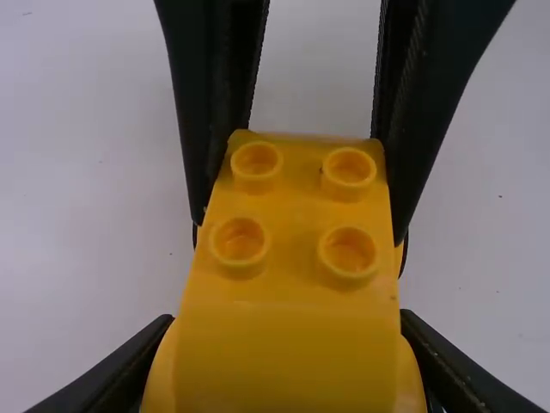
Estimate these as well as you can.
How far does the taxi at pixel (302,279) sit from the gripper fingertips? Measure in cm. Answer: The fingertips are 4.7 centimeters from the taxi at pixel (302,279).
